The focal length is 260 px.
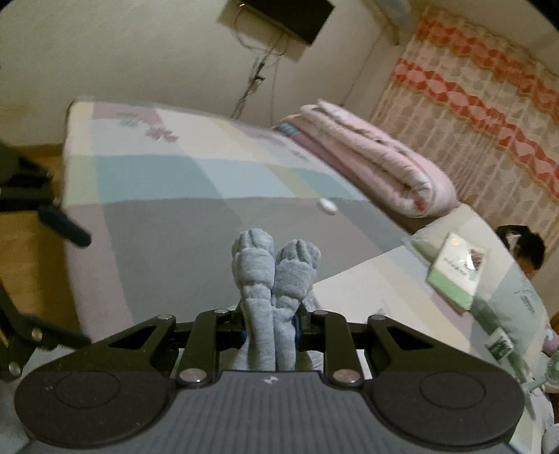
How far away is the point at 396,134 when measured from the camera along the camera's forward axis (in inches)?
87.32

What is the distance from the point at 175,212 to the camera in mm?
387

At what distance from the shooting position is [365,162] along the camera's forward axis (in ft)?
3.322

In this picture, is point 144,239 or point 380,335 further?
point 144,239

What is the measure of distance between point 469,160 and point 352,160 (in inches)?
65.18

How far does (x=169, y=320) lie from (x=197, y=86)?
1.698m

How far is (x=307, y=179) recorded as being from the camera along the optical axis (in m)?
0.820

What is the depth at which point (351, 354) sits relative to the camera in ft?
0.218

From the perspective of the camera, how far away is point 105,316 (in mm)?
209

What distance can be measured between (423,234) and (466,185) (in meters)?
1.690

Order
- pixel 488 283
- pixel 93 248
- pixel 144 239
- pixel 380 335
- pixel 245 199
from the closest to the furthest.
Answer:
1. pixel 380 335
2. pixel 93 248
3. pixel 144 239
4. pixel 245 199
5. pixel 488 283

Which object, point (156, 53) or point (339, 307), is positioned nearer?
point (339, 307)

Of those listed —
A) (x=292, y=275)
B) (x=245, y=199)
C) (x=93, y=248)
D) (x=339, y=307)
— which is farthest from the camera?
(x=245, y=199)

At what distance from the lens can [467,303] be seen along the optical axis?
57.0 centimetres

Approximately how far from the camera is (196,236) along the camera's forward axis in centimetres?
36.5

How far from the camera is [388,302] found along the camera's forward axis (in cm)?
45.6

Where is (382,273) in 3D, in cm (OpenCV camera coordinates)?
(24.2, 7.3, 53.5)

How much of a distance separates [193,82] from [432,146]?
6.922ft

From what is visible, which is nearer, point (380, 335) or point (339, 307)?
point (380, 335)

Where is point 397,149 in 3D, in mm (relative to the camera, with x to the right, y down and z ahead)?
(504, -371, 919)

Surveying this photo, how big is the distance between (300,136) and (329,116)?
0.642 ft

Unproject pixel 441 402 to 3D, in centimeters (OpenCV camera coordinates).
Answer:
(3.8, 3.7, 4.1)

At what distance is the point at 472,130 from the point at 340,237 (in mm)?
2247
